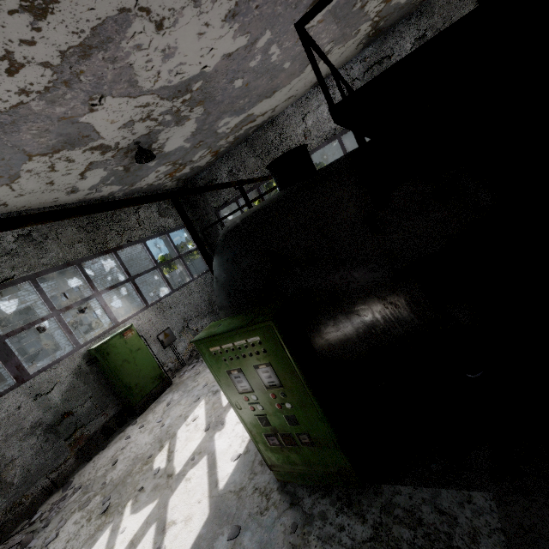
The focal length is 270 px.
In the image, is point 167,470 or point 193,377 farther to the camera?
point 193,377

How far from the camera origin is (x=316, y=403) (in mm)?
3084

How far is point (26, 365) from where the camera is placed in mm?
24594

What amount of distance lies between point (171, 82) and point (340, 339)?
6251 mm

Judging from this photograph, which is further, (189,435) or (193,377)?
(193,377)

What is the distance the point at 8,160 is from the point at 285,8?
641cm

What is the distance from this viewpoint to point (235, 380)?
3.50 metres

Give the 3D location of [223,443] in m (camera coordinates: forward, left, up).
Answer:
(5.32, 0.99, -3.29)

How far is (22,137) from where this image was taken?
5.25m

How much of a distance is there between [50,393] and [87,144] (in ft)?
21.0

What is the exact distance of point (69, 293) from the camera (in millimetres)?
32906

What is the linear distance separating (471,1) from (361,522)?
12.1m

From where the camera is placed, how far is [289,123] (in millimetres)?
10641

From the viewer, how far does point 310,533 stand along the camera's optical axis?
3158mm

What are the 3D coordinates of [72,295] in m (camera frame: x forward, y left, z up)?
(32.81, 24.15, -2.51)

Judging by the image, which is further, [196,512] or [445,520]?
[196,512]

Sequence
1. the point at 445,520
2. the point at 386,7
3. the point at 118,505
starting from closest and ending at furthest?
the point at 445,520
the point at 118,505
the point at 386,7

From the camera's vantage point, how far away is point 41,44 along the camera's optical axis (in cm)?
377

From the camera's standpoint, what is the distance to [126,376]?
8383 millimetres

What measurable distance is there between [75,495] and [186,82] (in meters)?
9.48

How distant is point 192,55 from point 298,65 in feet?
12.2

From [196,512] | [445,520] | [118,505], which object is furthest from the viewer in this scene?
[118,505]

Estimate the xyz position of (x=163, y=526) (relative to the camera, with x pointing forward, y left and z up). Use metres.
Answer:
(4.22, 1.71, -3.87)
